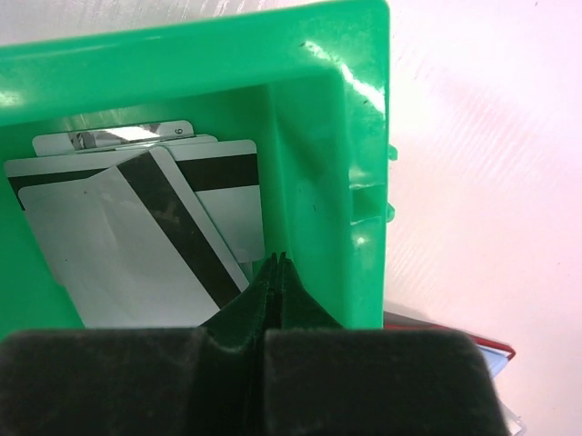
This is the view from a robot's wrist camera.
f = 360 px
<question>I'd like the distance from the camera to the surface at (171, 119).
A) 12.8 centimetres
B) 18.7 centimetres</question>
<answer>A) 12.8 centimetres</answer>
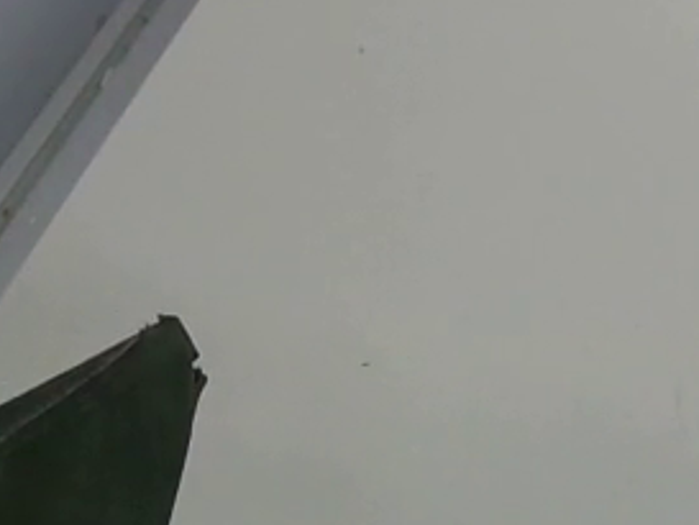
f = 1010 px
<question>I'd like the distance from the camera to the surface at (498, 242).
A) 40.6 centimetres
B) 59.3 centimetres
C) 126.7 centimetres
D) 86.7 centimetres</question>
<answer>A) 40.6 centimetres</answer>
